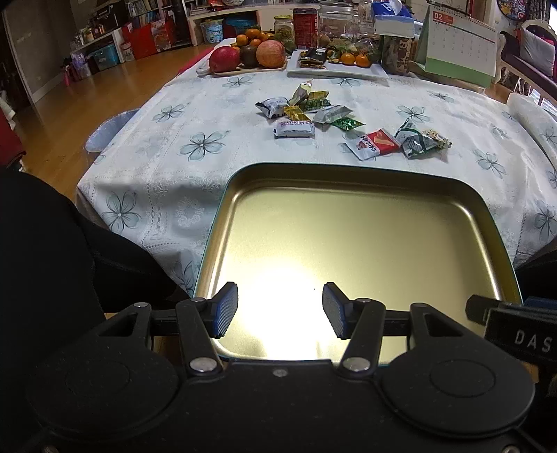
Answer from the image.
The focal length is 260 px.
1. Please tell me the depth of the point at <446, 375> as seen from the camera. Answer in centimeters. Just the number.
4.8
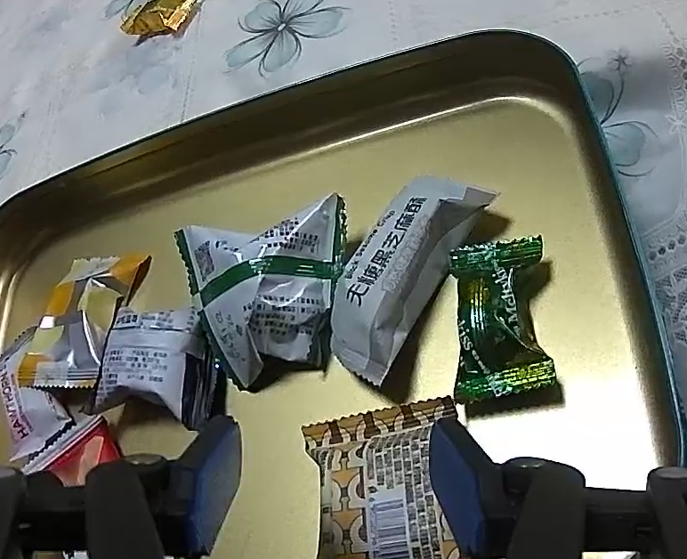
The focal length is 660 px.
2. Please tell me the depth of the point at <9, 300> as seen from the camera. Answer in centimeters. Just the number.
32.8
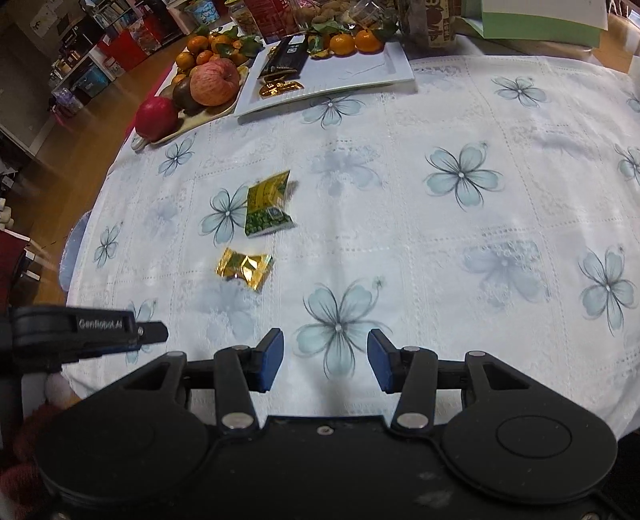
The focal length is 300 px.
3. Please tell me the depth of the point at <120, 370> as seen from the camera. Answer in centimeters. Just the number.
28.3
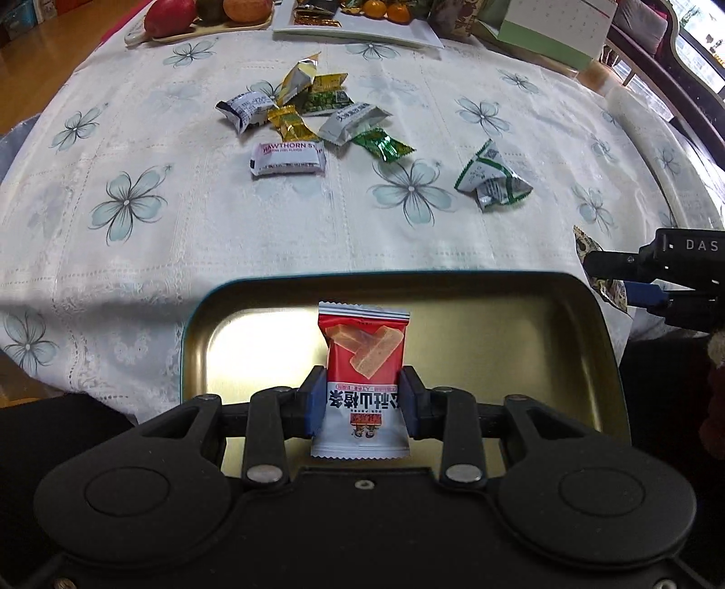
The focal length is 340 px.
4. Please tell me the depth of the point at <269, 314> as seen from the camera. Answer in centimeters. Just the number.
21.2
